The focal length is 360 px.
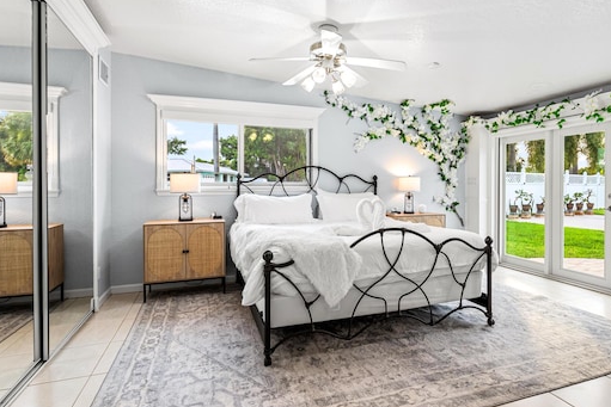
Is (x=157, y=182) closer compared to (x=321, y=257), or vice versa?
(x=321, y=257)

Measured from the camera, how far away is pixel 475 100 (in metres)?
4.85

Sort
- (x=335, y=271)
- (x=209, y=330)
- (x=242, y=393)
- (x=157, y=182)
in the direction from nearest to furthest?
(x=242, y=393)
(x=335, y=271)
(x=209, y=330)
(x=157, y=182)

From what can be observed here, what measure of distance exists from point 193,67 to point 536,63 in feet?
12.4

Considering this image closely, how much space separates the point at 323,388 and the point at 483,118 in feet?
15.9

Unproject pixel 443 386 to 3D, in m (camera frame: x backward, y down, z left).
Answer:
(-2.13, 1.06, -0.81)

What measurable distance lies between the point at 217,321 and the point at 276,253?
1181 mm

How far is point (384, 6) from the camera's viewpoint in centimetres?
254

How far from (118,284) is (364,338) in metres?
2.86

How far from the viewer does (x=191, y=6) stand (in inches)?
111

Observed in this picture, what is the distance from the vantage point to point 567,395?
2.01m

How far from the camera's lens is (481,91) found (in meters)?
4.42

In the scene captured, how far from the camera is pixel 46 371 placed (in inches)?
97.4

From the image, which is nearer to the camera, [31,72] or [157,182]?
[31,72]

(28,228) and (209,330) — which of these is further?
(209,330)

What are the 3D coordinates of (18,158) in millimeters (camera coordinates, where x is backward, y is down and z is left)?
(-2189, -265, 1620)

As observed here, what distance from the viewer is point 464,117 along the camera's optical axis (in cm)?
566

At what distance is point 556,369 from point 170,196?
395 cm

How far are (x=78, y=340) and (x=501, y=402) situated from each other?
292 cm

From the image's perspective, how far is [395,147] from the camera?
531 cm

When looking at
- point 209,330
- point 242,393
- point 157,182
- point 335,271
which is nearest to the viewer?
point 242,393

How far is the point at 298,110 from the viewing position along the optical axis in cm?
471

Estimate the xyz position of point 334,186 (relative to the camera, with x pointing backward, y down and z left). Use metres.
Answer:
(-4.98, -0.24, -0.41)
